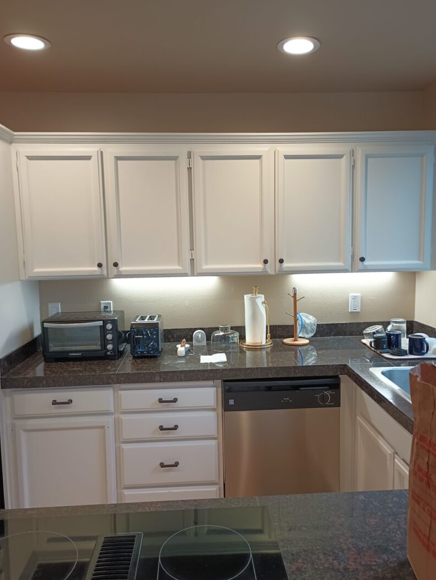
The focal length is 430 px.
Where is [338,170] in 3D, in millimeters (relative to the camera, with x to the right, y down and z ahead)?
(696, -690, 2480)

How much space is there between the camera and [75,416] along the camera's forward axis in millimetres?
2198

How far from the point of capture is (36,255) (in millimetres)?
2423

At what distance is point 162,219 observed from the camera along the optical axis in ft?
8.05

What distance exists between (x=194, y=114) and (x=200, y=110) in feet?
0.14

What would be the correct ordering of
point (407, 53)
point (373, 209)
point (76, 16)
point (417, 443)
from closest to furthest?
point (417, 443)
point (76, 16)
point (407, 53)
point (373, 209)

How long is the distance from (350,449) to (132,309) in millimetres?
1528

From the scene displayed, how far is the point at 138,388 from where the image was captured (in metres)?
2.20

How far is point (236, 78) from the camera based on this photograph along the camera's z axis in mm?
2400

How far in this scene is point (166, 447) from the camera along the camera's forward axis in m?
2.21

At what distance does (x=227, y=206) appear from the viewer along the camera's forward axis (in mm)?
2469

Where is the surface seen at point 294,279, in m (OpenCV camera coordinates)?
(0.51, -0.07, 2.82)

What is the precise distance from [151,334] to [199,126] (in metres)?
1.32

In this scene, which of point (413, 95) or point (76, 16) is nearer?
point (76, 16)

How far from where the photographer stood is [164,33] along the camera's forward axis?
184cm

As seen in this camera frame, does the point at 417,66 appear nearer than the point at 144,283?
Yes

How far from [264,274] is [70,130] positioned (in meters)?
1.47

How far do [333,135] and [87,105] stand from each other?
1486mm

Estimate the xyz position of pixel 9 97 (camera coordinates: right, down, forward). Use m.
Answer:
(-1.26, -1.16, 2.59)

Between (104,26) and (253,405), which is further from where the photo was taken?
(253,405)

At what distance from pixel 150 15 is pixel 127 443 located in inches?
76.9

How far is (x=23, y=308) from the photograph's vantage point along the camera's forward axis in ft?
8.14

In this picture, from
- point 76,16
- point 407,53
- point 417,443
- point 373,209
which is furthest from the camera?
point 373,209
